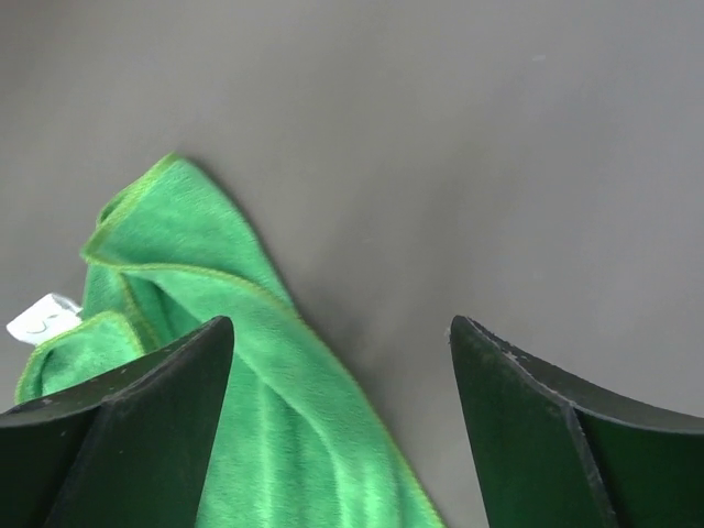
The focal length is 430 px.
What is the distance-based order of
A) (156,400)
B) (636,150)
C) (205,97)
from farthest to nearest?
(205,97), (636,150), (156,400)

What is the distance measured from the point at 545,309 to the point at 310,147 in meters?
0.132

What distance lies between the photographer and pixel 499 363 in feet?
0.337

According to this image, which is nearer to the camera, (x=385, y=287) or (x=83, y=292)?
(x=385, y=287)

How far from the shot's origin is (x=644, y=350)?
0.616ft

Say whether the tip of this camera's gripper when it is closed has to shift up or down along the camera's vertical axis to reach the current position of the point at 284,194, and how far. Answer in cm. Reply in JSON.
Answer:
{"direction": "up", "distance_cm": 5.6}

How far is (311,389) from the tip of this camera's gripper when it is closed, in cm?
5.8

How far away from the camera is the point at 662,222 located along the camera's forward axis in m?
0.185

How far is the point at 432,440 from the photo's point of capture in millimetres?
202

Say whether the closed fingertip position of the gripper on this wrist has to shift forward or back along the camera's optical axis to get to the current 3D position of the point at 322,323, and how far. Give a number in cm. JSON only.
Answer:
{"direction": "forward", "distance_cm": 5.9}

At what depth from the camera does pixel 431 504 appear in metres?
0.203

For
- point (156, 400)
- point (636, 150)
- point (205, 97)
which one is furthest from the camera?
point (205, 97)

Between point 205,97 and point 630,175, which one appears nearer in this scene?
point 630,175

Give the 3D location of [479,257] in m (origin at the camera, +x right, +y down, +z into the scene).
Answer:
(0.058, -0.004, 0.197)

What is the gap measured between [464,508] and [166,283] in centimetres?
17.7

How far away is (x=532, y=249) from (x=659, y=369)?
76 millimetres

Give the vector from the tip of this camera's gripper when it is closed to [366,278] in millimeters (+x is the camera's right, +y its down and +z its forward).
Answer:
(11, -15, 56)

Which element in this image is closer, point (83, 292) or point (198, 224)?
point (198, 224)

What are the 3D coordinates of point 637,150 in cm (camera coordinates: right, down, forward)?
(12.5, -5.1, 18.6)

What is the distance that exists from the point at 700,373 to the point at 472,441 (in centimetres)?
13.1

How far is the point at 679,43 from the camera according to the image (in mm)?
183

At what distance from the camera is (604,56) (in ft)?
0.614

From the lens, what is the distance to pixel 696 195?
0.601 feet

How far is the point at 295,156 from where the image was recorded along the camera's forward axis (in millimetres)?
208

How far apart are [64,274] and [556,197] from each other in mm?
250

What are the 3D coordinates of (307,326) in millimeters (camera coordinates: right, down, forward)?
(-22, 28, 209)

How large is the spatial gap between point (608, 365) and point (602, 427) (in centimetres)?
15.1
